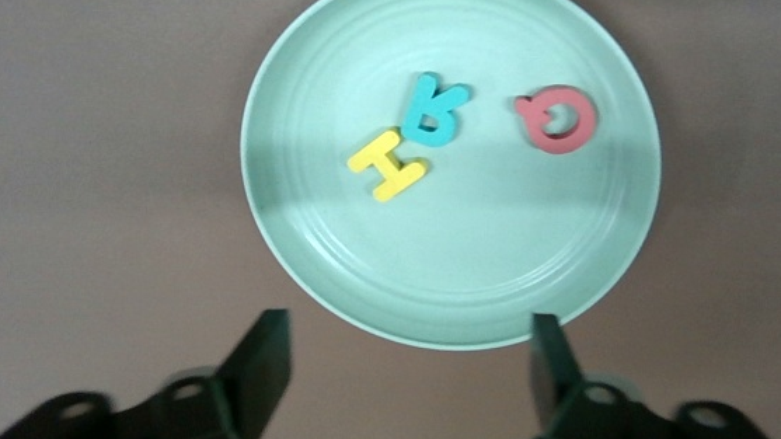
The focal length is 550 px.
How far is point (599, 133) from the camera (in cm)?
26.2
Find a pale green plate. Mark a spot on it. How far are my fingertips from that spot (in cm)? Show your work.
Where the fingertips would meet: pixel (410, 351), depth ≈ 16.4 cm
Pale green plate: pixel (513, 230), depth ≈ 28.7 cm
Ahead = object depth − fingertip depth = 28.7 − 16.4 = 12.3 cm
Right of the fingertips ≈ 4.7 cm
Down from the fingertips ≈ -1.8 cm
Straight-line distance = √(ahead² + right² + down²) = √(12.3² + 4.7² + (-1.8)²) = 13.3 cm
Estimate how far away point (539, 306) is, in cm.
28.7
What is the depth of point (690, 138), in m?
0.266
